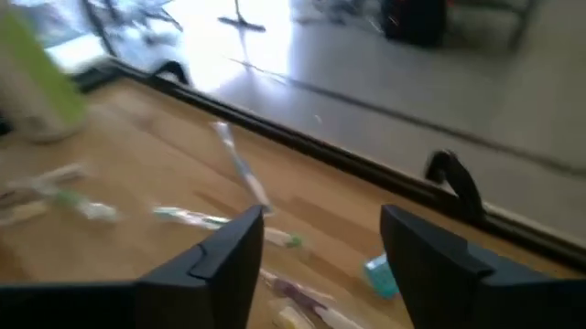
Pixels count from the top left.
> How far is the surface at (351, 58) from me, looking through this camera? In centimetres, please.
about 255.8 centimetres
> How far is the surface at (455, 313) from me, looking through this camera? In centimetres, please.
about 6.5 centimetres
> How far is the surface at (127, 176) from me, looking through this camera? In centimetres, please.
about 41.9 centimetres
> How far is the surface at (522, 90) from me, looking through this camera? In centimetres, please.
about 207.3 centimetres
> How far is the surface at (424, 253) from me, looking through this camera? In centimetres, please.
about 7.6 centimetres
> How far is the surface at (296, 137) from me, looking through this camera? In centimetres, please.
about 42.7 centimetres
